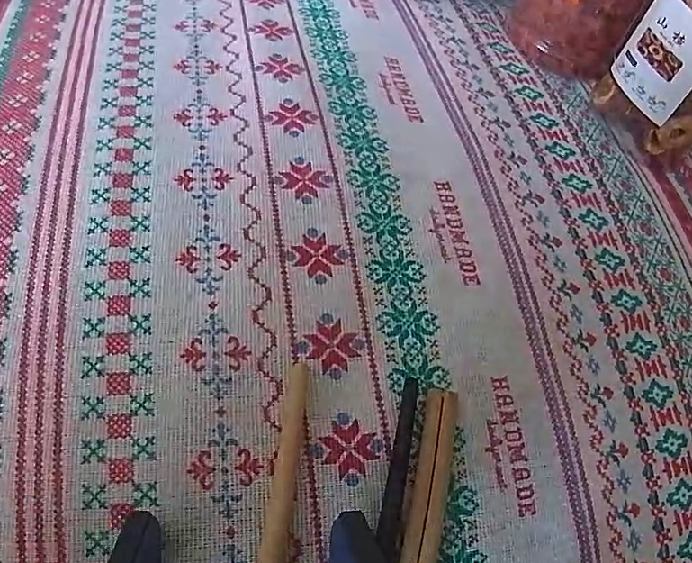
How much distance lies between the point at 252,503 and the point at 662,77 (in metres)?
0.239

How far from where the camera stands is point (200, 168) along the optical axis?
17.1 cm

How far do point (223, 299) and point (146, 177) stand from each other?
0.165 ft

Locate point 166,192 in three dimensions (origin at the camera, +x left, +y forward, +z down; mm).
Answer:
(54, 162, -29)

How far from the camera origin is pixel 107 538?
0.108 m

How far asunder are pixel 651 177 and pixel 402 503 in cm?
20.9

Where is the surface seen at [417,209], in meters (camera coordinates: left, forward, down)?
(-0.024, 0.183, -0.024)

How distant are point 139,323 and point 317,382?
0.049 metres

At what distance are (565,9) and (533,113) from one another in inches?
2.47

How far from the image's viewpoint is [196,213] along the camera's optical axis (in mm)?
161

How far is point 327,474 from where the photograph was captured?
0.423ft

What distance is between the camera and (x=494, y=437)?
14.6 cm

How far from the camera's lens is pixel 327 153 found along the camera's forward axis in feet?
0.605

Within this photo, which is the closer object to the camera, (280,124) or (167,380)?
(167,380)

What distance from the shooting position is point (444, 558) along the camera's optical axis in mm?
124

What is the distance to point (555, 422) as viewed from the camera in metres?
0.154

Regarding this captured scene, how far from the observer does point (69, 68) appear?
185 millimetres

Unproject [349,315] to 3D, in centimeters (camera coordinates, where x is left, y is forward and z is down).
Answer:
(-0.1, 15.4, 0.9)

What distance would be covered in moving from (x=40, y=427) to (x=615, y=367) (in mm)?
176

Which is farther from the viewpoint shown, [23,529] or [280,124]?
[280,124]

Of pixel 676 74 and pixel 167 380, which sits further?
pixel 676 74

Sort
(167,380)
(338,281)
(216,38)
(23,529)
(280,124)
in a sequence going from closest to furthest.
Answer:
(23,529) < (167,380) < (338,281) < (280,124) < (216,38)

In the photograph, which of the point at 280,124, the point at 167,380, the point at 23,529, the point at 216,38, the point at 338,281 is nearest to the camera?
the point at 23,529
